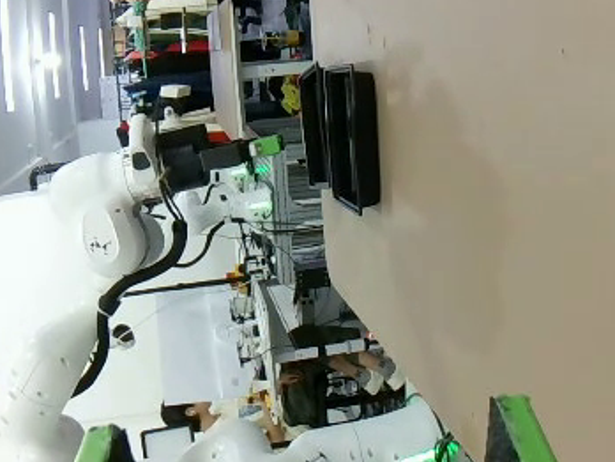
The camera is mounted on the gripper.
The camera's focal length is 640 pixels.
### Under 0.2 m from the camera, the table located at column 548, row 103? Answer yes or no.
no

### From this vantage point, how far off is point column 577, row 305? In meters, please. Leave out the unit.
0.402

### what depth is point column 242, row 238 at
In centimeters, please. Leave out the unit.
298.4

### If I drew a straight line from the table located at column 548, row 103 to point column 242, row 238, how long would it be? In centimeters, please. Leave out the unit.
261.9

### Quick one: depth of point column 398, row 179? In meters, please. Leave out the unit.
0.728

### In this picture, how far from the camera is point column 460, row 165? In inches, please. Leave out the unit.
22.1

